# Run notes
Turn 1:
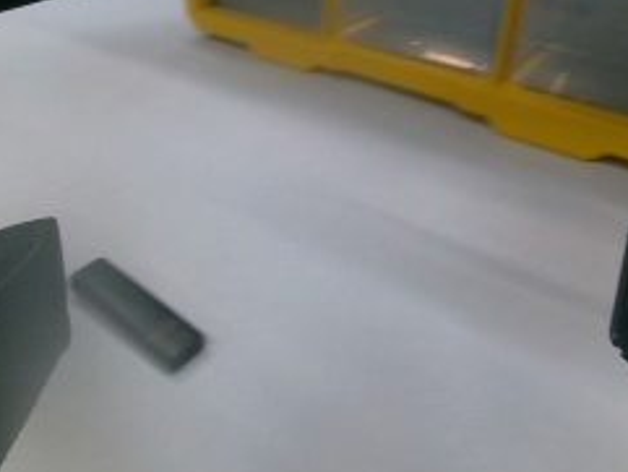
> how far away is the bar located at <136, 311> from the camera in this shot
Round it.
Roughly 8 inches.
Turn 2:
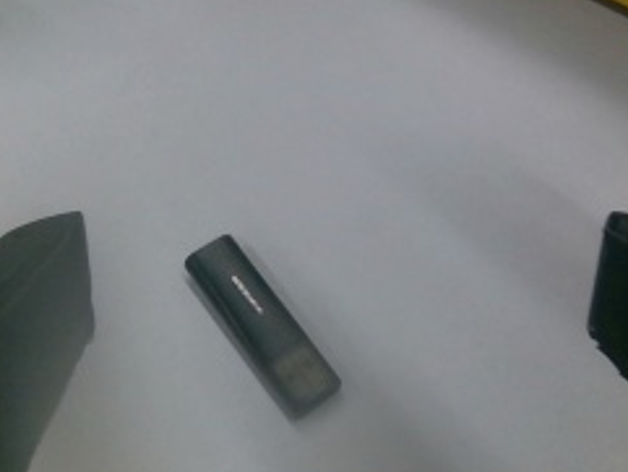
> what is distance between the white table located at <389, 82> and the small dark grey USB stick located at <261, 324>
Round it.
Roughly 5 inches.
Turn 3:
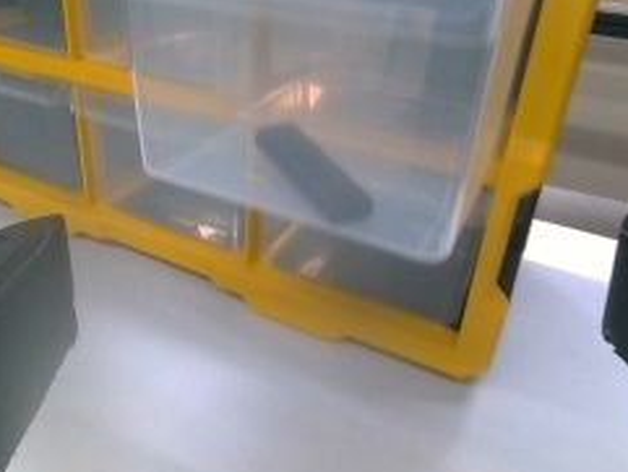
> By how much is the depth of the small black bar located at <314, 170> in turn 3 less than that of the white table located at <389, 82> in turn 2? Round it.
3 inches.
